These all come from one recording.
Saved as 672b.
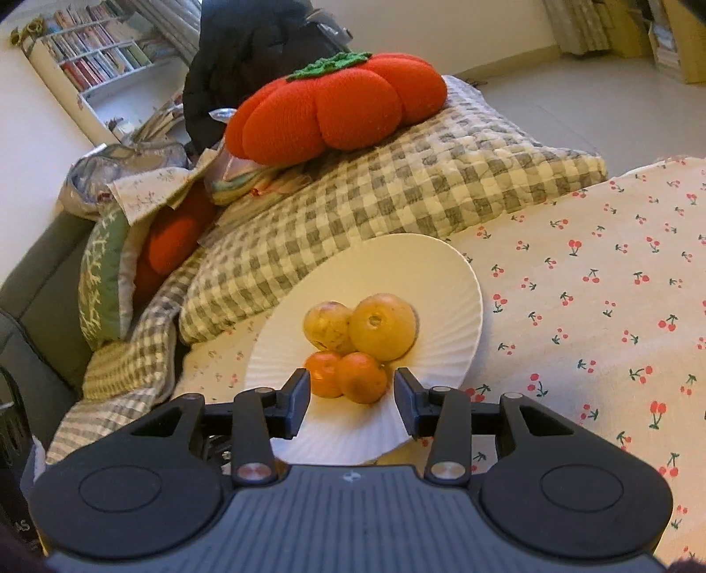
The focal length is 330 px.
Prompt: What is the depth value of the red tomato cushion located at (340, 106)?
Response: 36.4 centimetres

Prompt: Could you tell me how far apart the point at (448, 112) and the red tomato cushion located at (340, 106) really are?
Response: 15.5 centimetres

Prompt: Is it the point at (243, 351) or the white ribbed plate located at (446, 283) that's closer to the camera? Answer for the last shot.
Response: the white ribbed plate located at (446, 283)

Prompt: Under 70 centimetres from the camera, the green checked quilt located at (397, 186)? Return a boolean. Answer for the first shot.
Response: true

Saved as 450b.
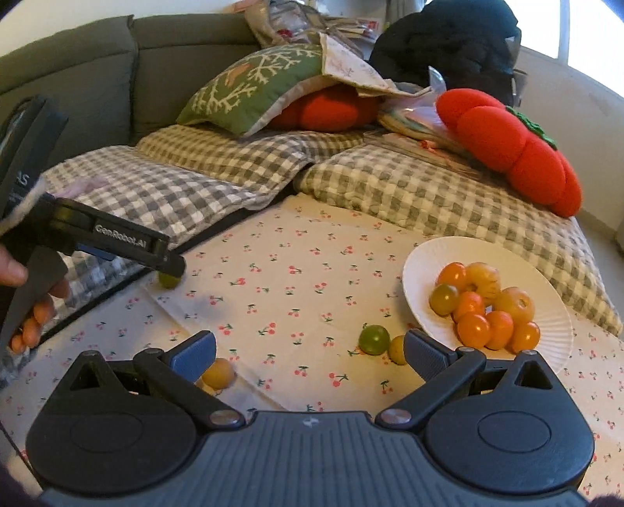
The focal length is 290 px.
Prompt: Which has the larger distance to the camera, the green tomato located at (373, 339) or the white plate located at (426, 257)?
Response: the white plate

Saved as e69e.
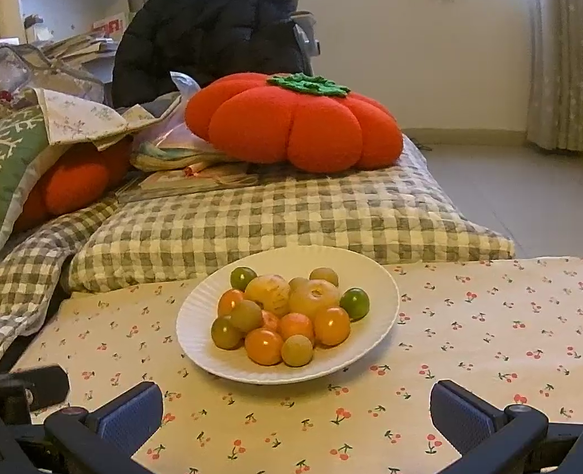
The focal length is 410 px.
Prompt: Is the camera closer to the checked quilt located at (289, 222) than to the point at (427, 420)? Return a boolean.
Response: false

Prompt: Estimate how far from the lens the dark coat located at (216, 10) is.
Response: 120.6 centimetres

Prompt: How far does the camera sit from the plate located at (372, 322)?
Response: 36.0 centimetres

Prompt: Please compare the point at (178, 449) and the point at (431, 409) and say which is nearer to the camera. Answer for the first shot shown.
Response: the point at (178, 449)

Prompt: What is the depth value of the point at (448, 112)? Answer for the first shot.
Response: 39.2 centimetres

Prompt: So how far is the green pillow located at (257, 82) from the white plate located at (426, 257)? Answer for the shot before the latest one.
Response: 44.5 centimetres

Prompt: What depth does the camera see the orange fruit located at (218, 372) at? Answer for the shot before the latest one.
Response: 21.2 centimetres

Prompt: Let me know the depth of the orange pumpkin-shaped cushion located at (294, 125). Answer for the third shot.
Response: 58.6 centimetres

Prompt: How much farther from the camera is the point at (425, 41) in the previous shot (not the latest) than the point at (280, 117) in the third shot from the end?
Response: 48.5 centimetres

